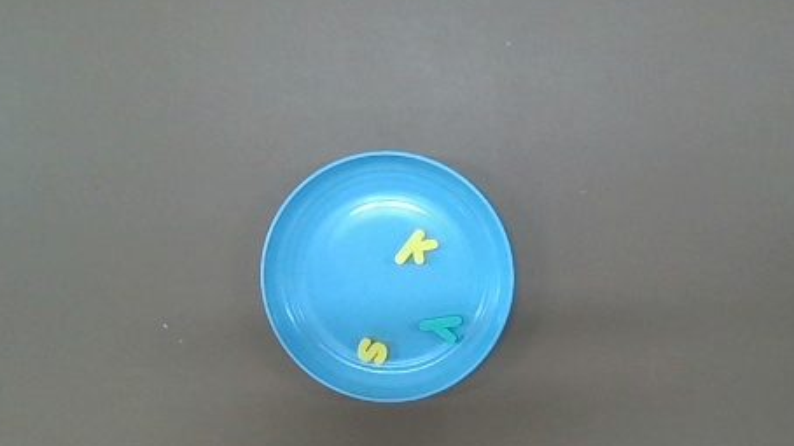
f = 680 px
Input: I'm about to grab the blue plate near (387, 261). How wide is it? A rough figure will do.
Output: 196 mm
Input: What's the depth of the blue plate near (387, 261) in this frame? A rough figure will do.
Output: 544 mm
